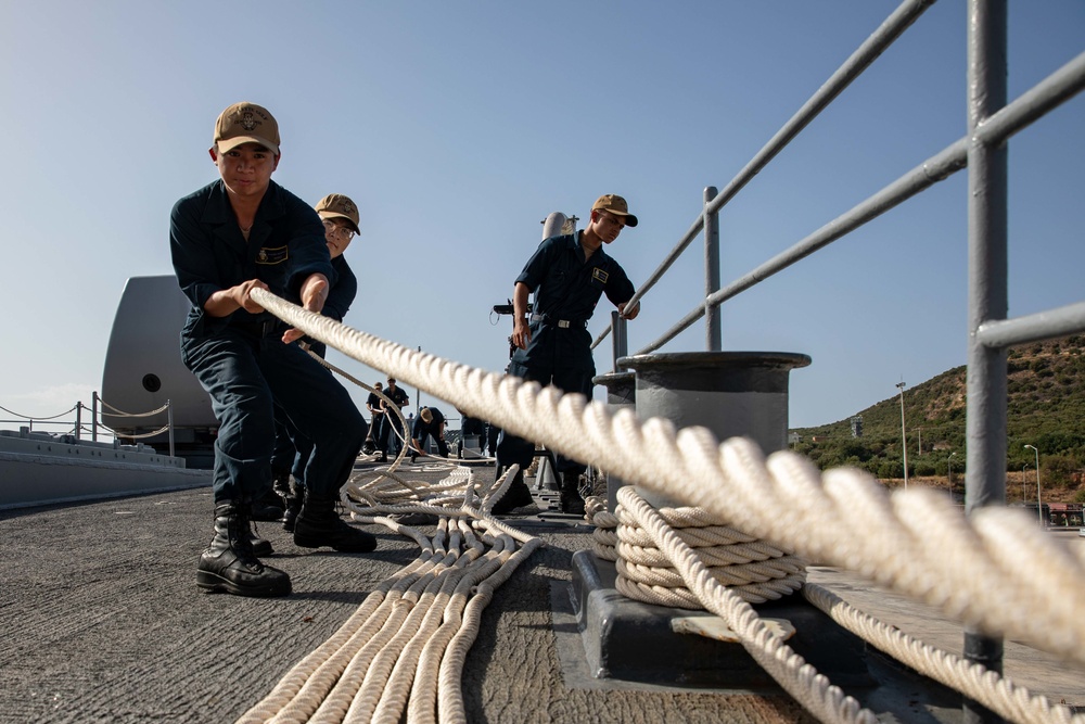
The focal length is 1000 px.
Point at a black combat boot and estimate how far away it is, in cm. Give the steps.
Pixel: (237, 559)
Endpoints: (215, 506), (259, 596)
Size in pixels = √((259 − 215)² + (596 − 506)²) = 100 px
Physical size ≈ 32.0 cm
Depth = focal length × physical size ÷ size in pixels = 1000 × 32.0 ÷ 100 = 320.0 cm
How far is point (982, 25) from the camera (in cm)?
207.0
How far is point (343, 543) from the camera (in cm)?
396.7
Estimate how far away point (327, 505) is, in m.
4.023
